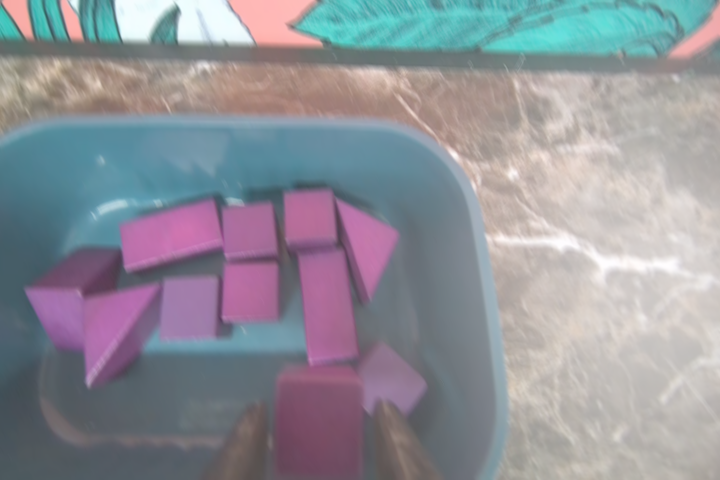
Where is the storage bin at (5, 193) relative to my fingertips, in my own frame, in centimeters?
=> For the jaws to reach the storage bin at (5, 193), they need to travel 15.7 cm to the left, 4.3 cm up and 8.3 cm forward.
